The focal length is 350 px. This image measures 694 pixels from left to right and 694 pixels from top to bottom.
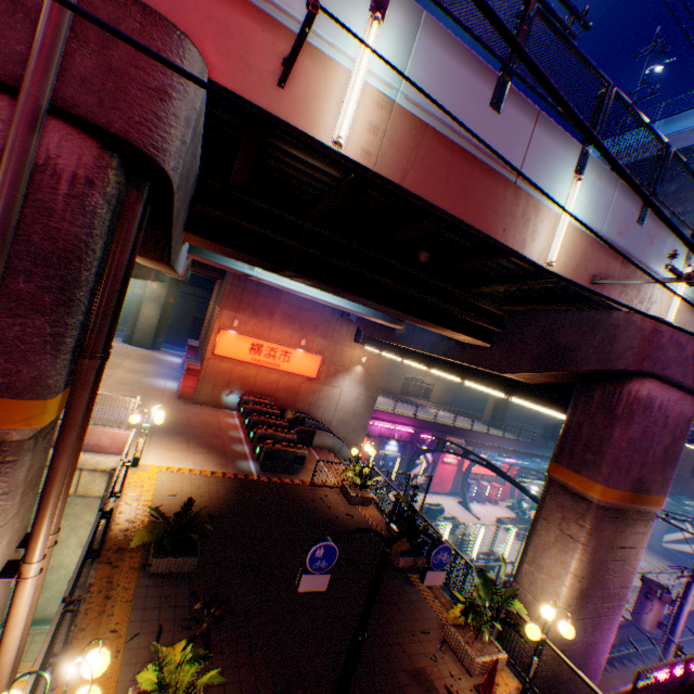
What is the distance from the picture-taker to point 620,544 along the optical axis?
9.02 meters

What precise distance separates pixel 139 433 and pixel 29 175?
13860 mm

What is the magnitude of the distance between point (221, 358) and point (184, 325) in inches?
986

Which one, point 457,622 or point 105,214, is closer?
point 105,214

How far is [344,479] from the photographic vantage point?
14.9 meters

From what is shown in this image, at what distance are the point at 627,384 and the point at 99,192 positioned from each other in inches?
425

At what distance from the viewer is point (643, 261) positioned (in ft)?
28.2

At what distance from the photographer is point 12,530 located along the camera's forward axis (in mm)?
4152

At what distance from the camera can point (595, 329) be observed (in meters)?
8.80

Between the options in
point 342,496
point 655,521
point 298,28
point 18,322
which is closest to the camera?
point 18,322

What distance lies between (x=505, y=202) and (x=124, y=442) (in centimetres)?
1381

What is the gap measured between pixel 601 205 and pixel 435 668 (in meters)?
11.0

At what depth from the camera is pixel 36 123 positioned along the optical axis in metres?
3.10

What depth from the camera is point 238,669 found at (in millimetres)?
6473

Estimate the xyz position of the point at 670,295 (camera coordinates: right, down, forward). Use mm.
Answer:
(8738, -1390, 9367)

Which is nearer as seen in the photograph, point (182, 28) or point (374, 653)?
point (182, 28)

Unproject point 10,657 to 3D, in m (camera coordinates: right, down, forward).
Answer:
(-4.20, 3.87, 4.32)

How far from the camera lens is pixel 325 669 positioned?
6.99m

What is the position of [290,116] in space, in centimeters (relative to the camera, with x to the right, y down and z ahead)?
(-80, -323, 486)

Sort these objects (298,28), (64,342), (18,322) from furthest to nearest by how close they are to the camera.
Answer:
(298,28), (64,342), (18,322)

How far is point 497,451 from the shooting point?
104ft

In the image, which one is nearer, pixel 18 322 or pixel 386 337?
pixel 18 322

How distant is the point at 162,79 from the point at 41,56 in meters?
0.97
